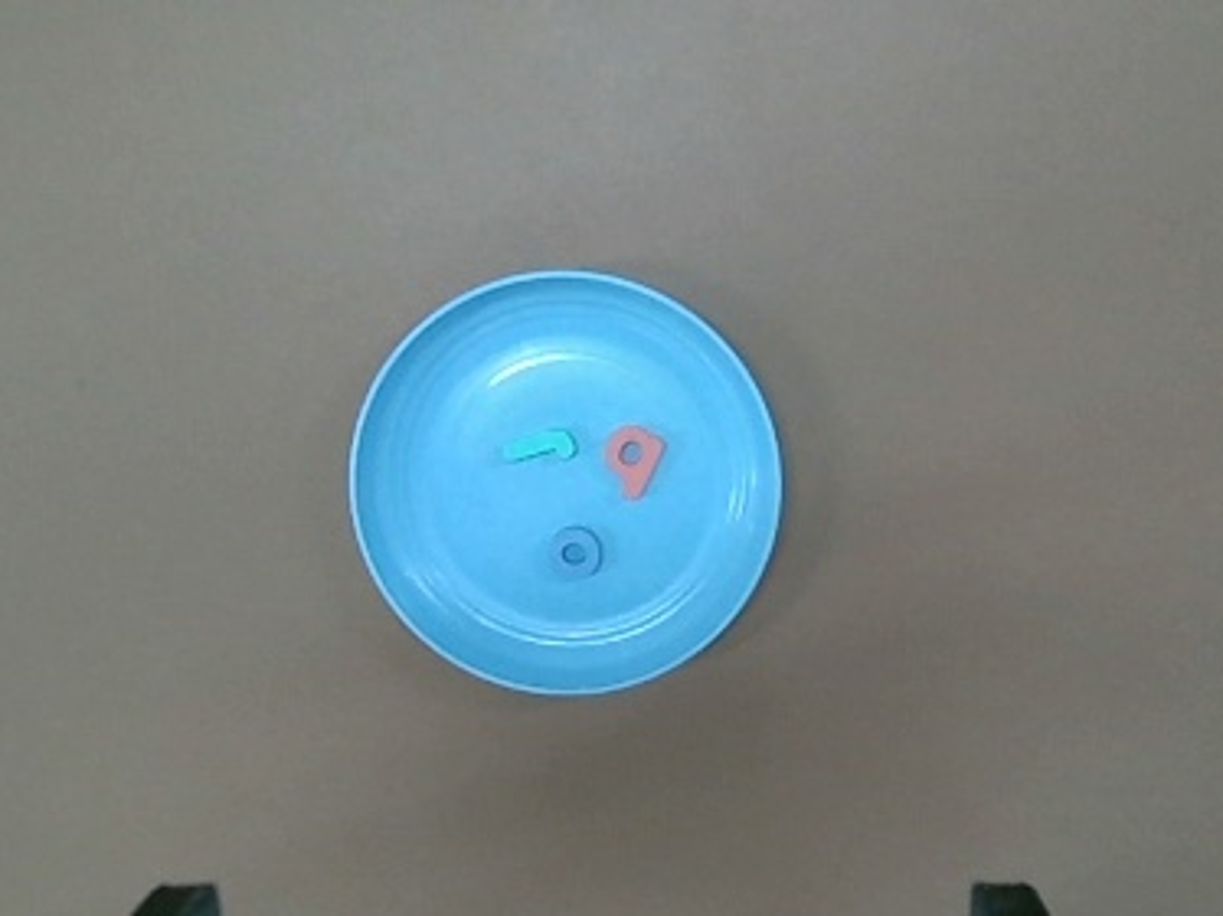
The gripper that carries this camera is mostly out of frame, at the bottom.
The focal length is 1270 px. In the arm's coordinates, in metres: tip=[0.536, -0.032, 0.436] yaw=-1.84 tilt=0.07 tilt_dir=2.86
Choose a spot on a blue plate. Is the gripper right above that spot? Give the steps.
Blue plate: at (564, 453)
Spot straight below the gripper: (659, 416)
Gap right in the picture ≈ -0.045 m
Gap up in the picture ≈ -0.017 m
Picture right, in the arm's axes = (cos(yaw), sin(yaw)) = (cos(-1.84), sin(-1.84)) = (-0.266, -0.964)
Picture up, in the arm's axes = (-sin(yaw), cos(yaw)) = (0.964, -0.266)
Move = gap right × picture right + gap up × picture up = -0.045 × (-0.266, -0.964) + (-0.017) × (0.964, -0.266) = (-0.004, 0.048) m
Target = tip + move = (0.536, -0.032) + (-0.004, 0.048) = (0.532, 0.016) m
Distance to move = √((-0.004)² + 0.048²) = 0.048 m
Lined up (within 0.02 m)? 0.048 ≥ 0.02, so no
